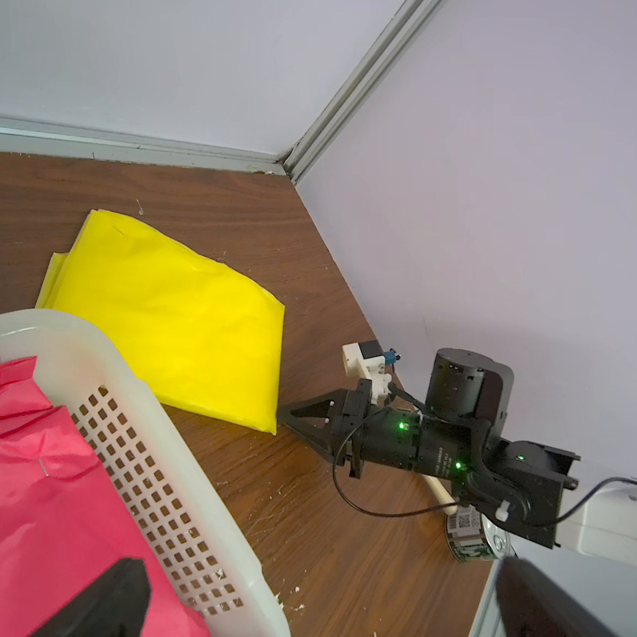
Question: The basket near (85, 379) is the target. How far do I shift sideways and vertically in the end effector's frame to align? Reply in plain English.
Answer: Aligning the claw with the basket near (85, 379) in the gripper's frame takes 14.6 centimetres left and 3.3 centimetres down.

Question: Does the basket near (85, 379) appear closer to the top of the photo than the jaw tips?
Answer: Yes.

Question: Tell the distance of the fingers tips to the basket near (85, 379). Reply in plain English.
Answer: Measured at the fingertips, my distance to the basket near (85, 379) is 20.3 centimetres.

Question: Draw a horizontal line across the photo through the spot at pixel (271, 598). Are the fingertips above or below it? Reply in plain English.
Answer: In the photo, the fingertips are above the spot at pixel (271, 598).

